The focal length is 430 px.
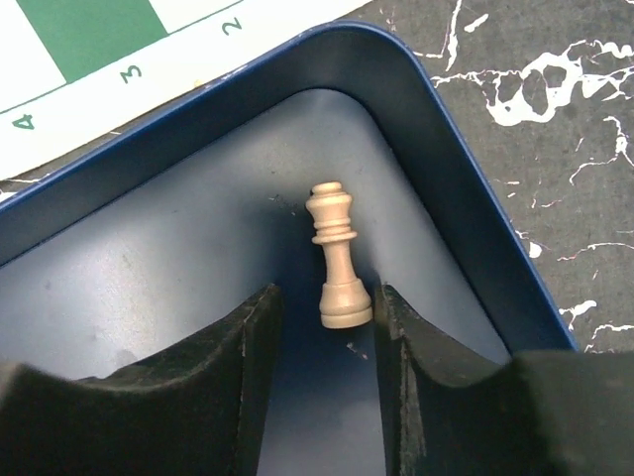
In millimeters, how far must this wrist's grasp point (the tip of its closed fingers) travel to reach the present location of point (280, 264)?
19

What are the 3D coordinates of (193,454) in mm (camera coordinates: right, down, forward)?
(-18, 33, 65)

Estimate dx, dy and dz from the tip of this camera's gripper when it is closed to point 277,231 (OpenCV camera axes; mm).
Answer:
(-16, -21, 4)

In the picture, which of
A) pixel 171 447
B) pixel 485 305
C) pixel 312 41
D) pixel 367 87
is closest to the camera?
pixel 171 447

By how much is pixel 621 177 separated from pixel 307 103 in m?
0.132

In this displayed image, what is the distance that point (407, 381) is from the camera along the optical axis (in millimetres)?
72

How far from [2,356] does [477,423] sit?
6.23 inches

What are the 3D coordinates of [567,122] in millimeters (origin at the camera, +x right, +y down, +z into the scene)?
(100, -46, 164)

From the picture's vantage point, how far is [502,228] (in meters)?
0.105

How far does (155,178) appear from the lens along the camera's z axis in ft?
0.488

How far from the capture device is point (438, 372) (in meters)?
0.068

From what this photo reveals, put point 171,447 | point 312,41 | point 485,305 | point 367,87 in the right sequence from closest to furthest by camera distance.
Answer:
point 171,447 < point 312,41 < point 367,87 < point 485,305

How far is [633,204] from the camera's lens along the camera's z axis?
16.9 cm

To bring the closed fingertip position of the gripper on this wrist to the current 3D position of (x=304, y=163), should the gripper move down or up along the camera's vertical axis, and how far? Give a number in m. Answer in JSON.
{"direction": "up", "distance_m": 0.046}

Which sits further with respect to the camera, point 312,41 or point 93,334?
point 93,334

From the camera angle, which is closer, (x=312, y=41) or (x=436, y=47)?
(x=312, y=41)

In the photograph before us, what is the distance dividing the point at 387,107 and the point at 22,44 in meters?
0.119

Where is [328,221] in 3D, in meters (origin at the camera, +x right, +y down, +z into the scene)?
(0.004, -0.005, 0.138)

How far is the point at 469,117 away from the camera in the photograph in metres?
0.161

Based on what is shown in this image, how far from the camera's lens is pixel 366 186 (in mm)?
155

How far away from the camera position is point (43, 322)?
0.147 meters

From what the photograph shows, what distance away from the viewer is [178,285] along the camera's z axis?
0.495ft

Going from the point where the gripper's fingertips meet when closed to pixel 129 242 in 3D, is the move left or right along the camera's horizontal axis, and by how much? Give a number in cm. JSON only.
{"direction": "left", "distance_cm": 6.6}

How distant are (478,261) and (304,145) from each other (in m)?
0.071

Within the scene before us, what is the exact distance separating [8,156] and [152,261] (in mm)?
56

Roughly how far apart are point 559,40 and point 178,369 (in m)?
0.179

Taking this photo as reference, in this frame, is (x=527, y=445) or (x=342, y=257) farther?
(x=342, y=257)
